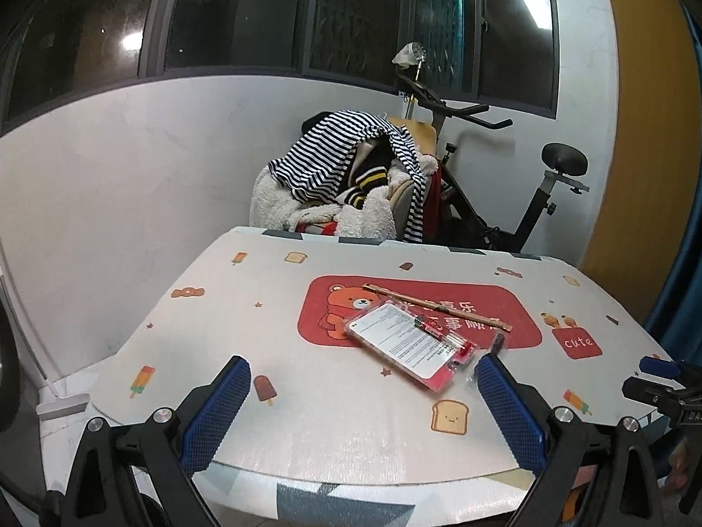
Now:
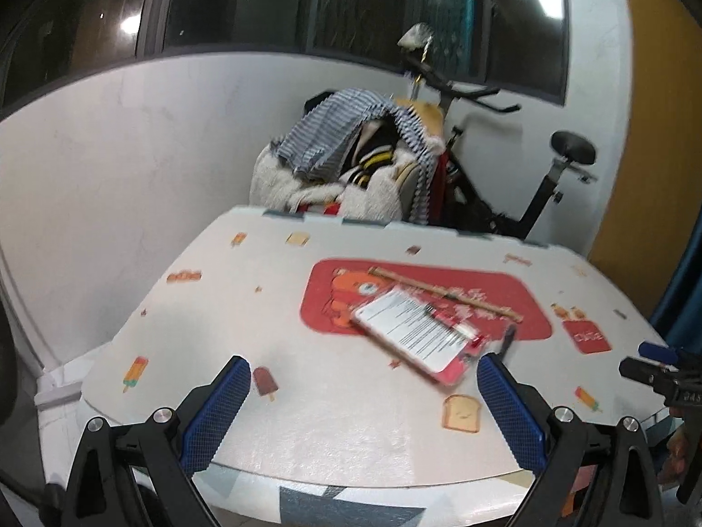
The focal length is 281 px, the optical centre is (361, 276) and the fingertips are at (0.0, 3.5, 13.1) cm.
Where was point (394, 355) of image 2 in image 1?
[386, 364]
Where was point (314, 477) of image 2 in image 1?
[309, 475]
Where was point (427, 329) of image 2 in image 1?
[417, 340]
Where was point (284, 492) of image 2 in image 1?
[281, 489]
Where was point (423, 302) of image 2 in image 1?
[414, 314]
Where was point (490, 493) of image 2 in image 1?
[479, 491]
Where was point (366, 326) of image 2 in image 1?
[360, 338]
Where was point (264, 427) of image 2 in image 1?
[263, 428]
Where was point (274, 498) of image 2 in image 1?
[271, 494]
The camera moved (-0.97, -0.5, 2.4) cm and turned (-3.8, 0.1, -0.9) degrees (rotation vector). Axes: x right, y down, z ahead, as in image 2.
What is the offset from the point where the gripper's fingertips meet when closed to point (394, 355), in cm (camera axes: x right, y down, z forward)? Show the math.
In image 1: (386, 364)
Lens distortion: too large to triangulate
Depth by eye ≈ 30.8 cm
Right of the camera ≈ 3.8 cm
Down from the camera ≈ 9.0 cm
Offset = (right, down, depth) − fingertips = (3.8, 9.0, 30.8) − (0.0, 3.5, 13.1) = (3.8, 5.5, 17.7) cm
Would the fingertips close on that exact spot? no
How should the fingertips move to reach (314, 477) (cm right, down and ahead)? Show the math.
In image 1: (309, 475)
Lens distortion: large, but it mostly cancels out here
Corrected for the turn = (309, 475) rotated by (3.8, -0.1, 0.9) degrees = (308, 448)
Disparity in y = 448 − 477 = -29 px
Pixels from centre = 448 − 276 = 172 px
Depth = (focal length × move down − pixels from centre × move ahead) / disparity = (281 × (-0.5) − 172 × 2.4) / (-29) = (-140.5 − 412.8) / (-29) = -553.3 / (-29) = 19.1 cm
Right of the camera ≈ -4.0 cm
Down from the camera ≈ 17.1 cm
Offset = (right, down, depth) − fingertips = (-4.0, 17.1, 19.1) − (0.0, 3.5, 13.1) = (-4.0, 13.6, 6.0) cm
Would the fingertips close on that exact spot? no
